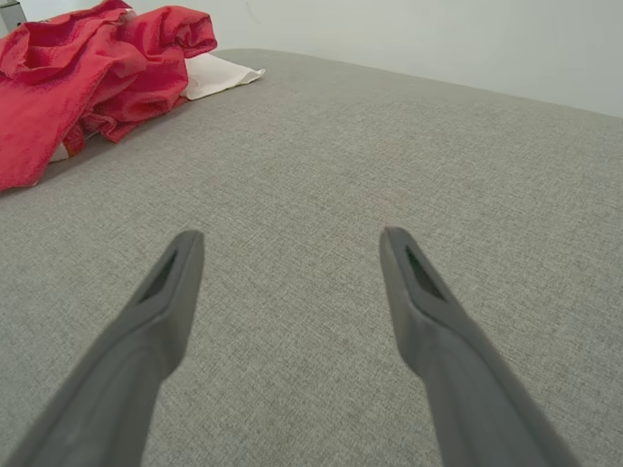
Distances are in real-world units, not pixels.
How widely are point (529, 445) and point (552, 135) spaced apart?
27.9 centimetres

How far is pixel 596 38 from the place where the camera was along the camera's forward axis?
1.441ft

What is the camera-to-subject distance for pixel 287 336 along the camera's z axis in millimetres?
191

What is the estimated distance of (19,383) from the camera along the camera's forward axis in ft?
0.678

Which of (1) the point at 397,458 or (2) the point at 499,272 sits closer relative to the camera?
(1) the point at 397,458

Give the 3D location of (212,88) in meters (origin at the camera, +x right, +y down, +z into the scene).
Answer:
(-0.096, -0.142, 0.429)

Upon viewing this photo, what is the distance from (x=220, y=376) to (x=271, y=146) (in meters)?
0.180

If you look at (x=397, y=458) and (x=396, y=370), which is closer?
(x=397, y=458)

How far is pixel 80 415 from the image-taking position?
0.062 m

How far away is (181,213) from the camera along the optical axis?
0.268 meters

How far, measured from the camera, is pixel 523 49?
48.5 cm

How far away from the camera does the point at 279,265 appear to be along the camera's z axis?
0.221m

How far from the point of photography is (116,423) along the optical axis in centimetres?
6.5

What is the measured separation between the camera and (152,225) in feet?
0.875

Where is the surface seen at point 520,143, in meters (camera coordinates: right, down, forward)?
(0.135, -0.059, 0.284)

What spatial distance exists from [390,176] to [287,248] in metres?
0.083

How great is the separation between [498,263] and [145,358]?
0.170 meters

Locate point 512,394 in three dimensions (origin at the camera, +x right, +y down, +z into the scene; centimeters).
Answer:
(3.1, 2.5, 6.7)

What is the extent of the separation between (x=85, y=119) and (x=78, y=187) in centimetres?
6.8

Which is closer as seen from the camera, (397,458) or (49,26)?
(397,458)

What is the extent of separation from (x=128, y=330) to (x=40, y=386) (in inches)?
6.49

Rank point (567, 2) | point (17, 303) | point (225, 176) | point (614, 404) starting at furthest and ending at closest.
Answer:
point (567, 2) > point (225, 176) > point (17, 303) > point (614, 404)

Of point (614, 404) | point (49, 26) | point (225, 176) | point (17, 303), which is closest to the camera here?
point (614, 404)
